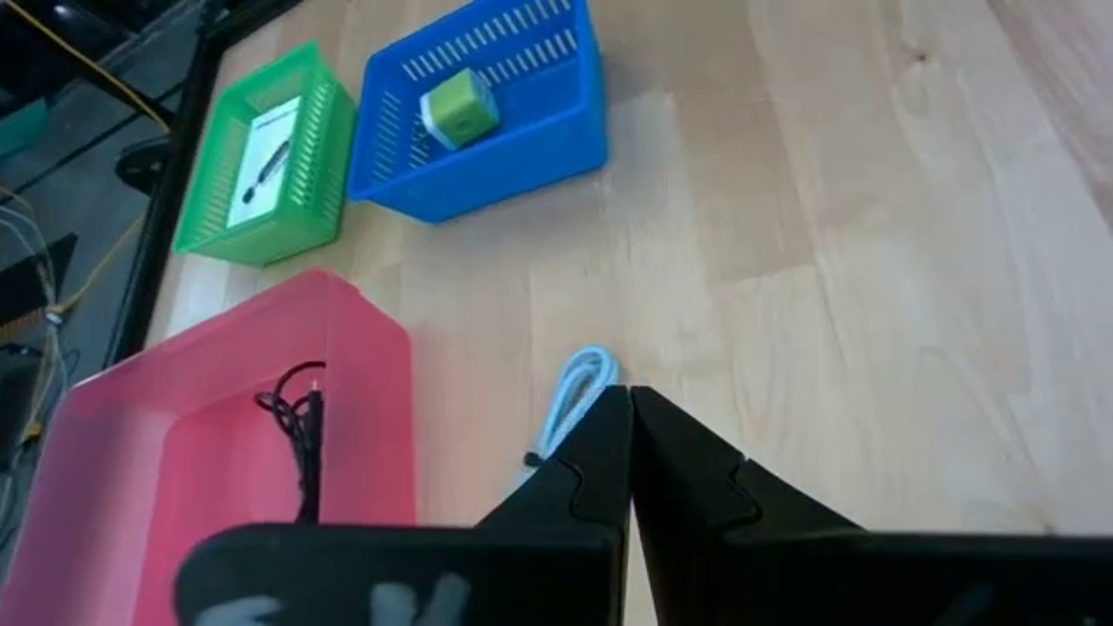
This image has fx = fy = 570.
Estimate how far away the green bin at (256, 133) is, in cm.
43.4
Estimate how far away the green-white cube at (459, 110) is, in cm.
35.4
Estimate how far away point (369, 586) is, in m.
0.036
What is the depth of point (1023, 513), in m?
0.181
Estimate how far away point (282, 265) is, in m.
0.425
